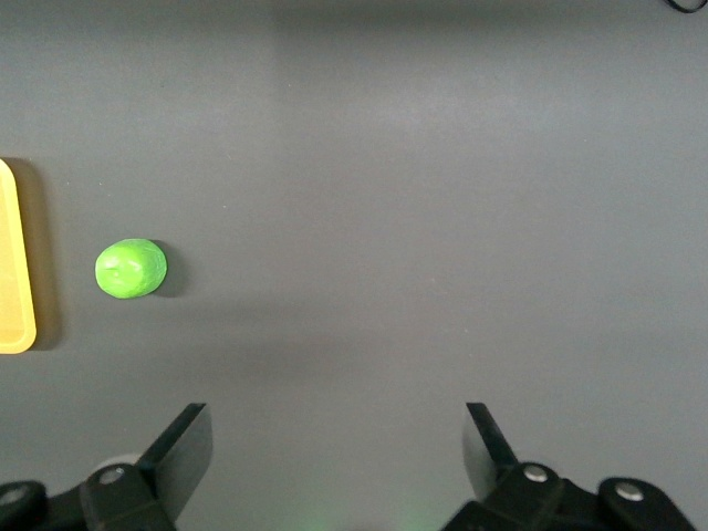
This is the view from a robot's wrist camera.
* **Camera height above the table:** 0.57 metres
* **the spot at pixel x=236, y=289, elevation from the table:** 0.00 metres
